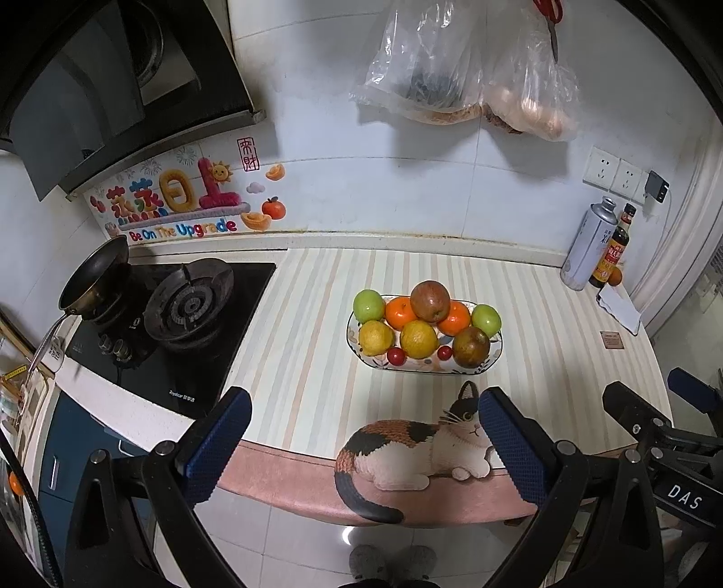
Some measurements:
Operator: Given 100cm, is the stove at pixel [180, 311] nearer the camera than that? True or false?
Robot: True.
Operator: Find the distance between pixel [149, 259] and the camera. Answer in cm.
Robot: 73.6
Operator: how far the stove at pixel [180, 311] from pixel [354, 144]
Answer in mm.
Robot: 529
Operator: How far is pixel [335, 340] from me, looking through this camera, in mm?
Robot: 506
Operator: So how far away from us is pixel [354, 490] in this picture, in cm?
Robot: 33.6
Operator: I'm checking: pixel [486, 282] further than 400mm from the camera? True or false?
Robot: True.
